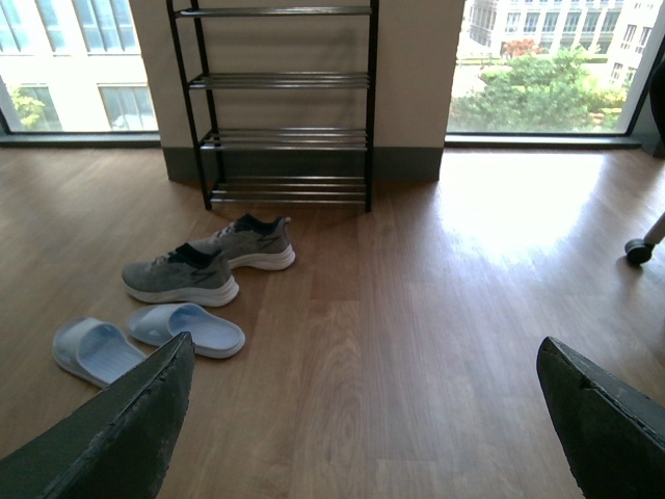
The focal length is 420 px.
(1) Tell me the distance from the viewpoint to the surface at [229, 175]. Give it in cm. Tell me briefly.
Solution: Along the camera's viewing axis, the surface at [229, 175] is 139.7 cm out.
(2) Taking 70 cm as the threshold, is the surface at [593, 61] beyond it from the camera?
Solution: yes
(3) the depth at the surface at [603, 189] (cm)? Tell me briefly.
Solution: The surface at [603, 189] appears at a camera distance of 137.4 cm.
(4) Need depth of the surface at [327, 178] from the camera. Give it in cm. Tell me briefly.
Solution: Measured from the camera, the surface at [327, 178] is 134.2 cm away.
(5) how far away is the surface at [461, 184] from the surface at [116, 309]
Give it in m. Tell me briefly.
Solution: The straight-line distance between the surface at [116, 309] and the surface at [461, 184] is 1.100 m.
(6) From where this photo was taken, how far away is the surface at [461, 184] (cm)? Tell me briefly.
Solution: The surface at [461, 184] has a depth from the camera of 140.2 cm.
